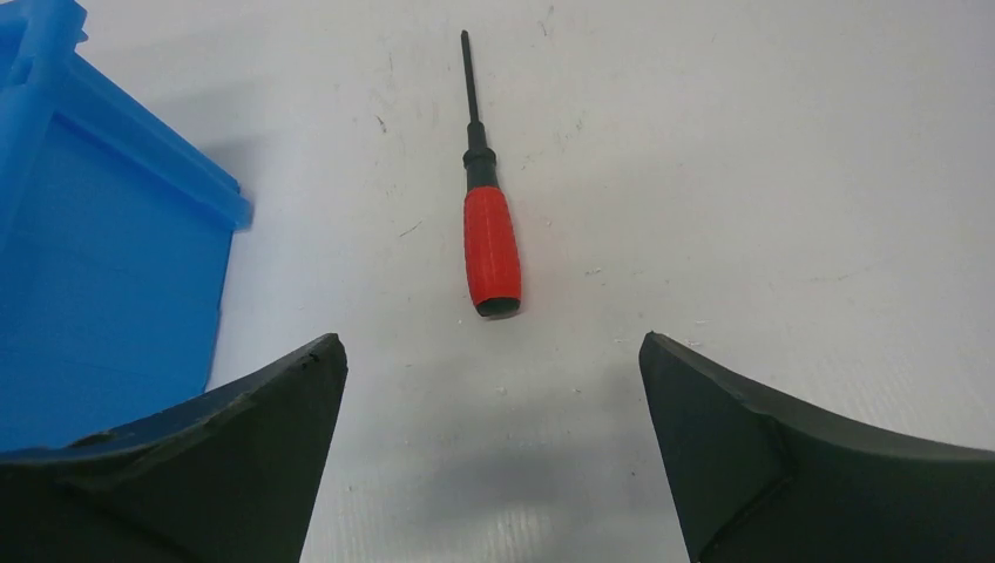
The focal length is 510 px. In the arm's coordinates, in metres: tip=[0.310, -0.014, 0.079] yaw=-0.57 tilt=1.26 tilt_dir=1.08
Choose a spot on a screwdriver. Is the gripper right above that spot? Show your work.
Screwdriver: at (478, 174)
Where the gripper would land: (530, 384)
Error right in the picture ≈ -0.021 m
Error up in the picture ≈ 0.097 m
Picture right, in the arm's axes = (cos(yaw), sin(yaw)) = (cos(-0.57), sin(-0.57)) = (0.842, -0.540)
Picture up, in the arm's axes = (-sin(yaw), cos(yaw)) = (0.540, 0.842)
Move = error right · picture right + error up · picture up = -0.021 · (0.842, -0.540) + 0.097 · (0.540, 0.842) = (0.035, 0.093) m
Goal = tip + move = (0.310, -0.014) + (0.035, 0.093) = (0.345, 0.079) m
Length of the move = √(0.035² + 0.093²) = 0.099 m
Lined up (within 0.02 m)? 0.099 ≥ 0.02, so no
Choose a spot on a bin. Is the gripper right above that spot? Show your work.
Bin: at (106, 293)
Where the gripper would land: (530, 384)
Error right in the picture ≈ -0.151 m
Error up in the picture ≈ 0.029 m
Picture right, in the arm's axes = (cos(yaw), sin(yaw)) = (cos(-0.57), sin(-0.57)) = (0.842, -0.540)
Picture up, in the arm's axes = (-sin(yaw), cos(yaw)) = (0.540, 0.842)
Move = error right · picture right + error up · picture up = -0.151 · (0.842, -0.540) + 0.029 · (0.540, 0.842) = (-0.111, 0.106) m
Goal = tip + move = (0.310, -0.014) + (-0.111, 0.106) = (0.199, 0.092) m
Length of the move = √((-0.111)² + 0.106²) = 0.153 m
Lined up (within 0.02 m)? 0.153 ≥ 0.02, so no
